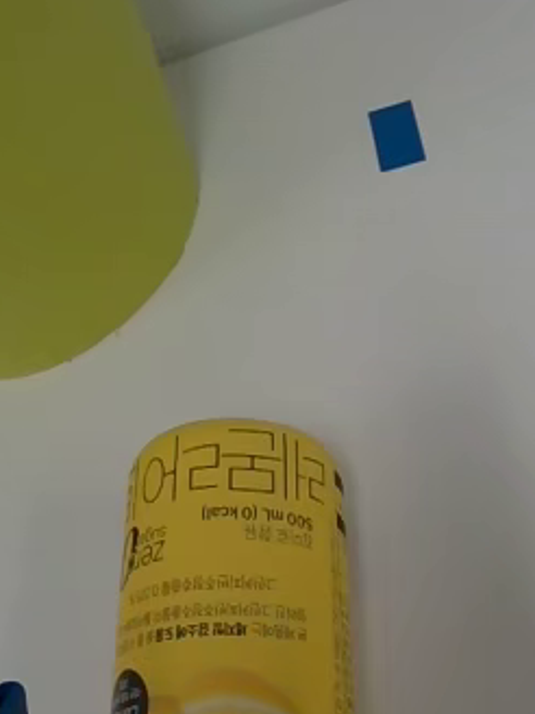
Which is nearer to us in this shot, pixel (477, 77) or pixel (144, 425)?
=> Pixel (144, 425).
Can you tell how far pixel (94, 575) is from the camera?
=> 29 centimeters.
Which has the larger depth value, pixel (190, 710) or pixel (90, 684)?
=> Pixel (90, 684).
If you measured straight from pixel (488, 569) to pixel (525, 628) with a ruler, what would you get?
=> 2 centimeters.
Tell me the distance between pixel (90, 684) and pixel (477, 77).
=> 29 centimeters.
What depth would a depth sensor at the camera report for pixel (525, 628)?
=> 24 centimeters.
